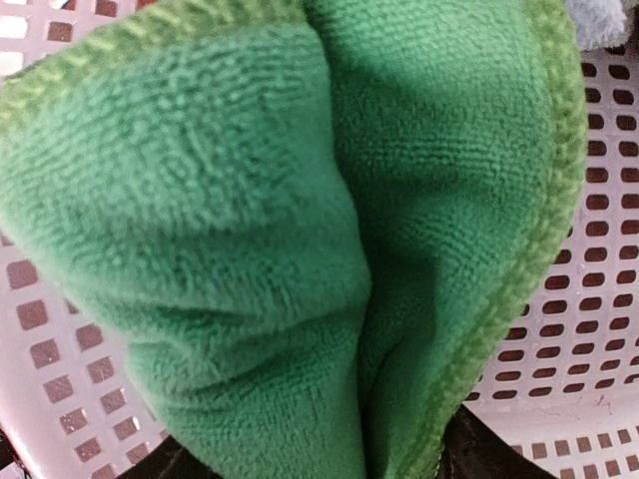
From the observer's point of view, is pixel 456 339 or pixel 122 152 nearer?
pixel 122 152

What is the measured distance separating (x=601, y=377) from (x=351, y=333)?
0.124 meters

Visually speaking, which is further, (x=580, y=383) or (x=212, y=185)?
(x=580, y=383)

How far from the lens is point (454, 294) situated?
2.53 inches

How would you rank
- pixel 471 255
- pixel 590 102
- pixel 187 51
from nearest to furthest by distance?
pixel 187 51
pixel 471 255
pixel 590 102

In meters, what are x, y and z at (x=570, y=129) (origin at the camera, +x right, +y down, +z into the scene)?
(0.050, -0.022, 0.054)

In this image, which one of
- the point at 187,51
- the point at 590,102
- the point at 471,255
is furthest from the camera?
the point at 590,102

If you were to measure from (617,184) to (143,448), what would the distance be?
0.602 feet

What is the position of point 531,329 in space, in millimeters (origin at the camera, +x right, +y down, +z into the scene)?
(78, 35, 108)

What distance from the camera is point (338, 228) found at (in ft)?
0.204

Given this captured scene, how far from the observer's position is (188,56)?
0.139 feet

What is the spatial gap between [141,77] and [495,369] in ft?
0.464

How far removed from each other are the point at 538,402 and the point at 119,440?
0.156 meters

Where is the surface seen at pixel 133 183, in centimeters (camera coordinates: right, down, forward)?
(-2.8, -0.8, 4.4)

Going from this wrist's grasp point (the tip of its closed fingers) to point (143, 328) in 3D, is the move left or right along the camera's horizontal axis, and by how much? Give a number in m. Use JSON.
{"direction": "left", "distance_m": 0.031}

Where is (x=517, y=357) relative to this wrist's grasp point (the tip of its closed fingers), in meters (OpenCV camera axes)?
(0.074, -0.008, 0.019)

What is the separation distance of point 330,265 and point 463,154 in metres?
0.034

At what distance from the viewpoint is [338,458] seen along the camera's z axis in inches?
2.42

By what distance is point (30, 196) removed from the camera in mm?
40

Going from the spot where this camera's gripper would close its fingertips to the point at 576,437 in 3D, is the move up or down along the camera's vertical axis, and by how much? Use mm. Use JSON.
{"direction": "down", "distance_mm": 27}

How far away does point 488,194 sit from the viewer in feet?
0.201

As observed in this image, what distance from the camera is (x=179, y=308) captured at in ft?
0.161

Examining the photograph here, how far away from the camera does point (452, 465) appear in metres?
0.069

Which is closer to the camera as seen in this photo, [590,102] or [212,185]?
[212,185]

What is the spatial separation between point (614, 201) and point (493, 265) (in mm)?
79

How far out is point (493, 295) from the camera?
0.061 meters

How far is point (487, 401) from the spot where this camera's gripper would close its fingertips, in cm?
7.2
